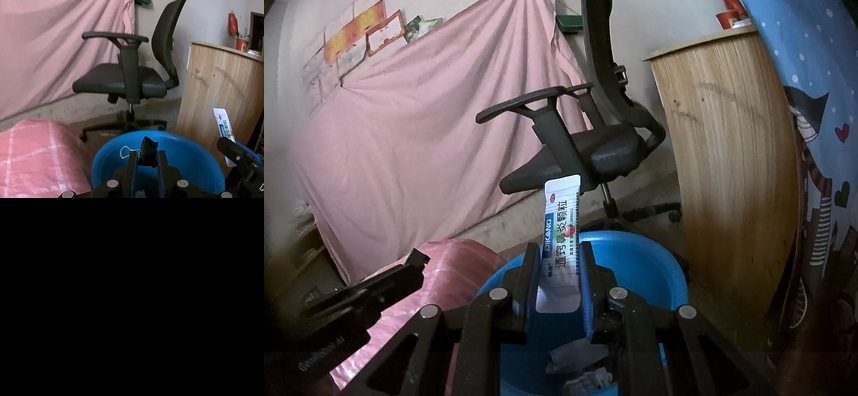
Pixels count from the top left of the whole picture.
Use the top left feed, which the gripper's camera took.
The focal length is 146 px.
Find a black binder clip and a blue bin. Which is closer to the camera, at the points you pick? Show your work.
Black binder clip: pixel (148, 150), depth ≈ 12.4 cm
Blue bin: pixel (195, 148), depth ≈ 34.4 cm
Comparison: 12.4 < 34.4
Closer: black binder clip
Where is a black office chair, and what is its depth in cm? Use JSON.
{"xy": [135, 76], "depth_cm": 51.3}
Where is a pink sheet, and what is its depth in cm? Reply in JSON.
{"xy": [38, 41], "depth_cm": 68.1}
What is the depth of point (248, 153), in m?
0.116
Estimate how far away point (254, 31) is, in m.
2.312
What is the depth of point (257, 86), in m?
0.413
